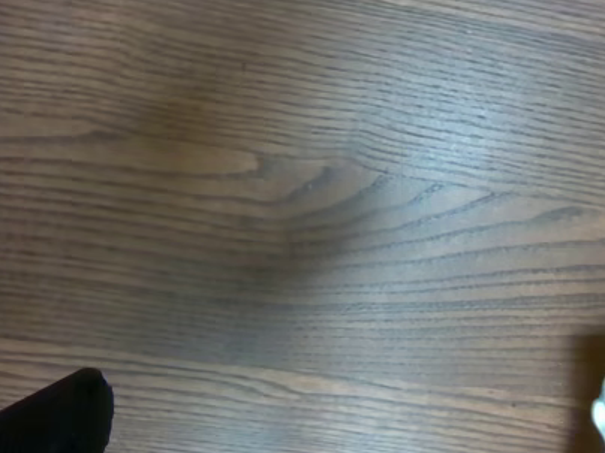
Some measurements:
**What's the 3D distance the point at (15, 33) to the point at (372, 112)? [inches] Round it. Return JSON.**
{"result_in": 7}

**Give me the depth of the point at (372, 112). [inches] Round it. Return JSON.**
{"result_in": 10}

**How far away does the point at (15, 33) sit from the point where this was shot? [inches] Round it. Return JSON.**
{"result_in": 10}

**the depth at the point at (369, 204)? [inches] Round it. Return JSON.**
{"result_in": 11}

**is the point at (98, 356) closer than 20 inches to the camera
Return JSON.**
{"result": true}

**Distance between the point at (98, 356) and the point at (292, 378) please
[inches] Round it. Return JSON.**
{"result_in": 4}

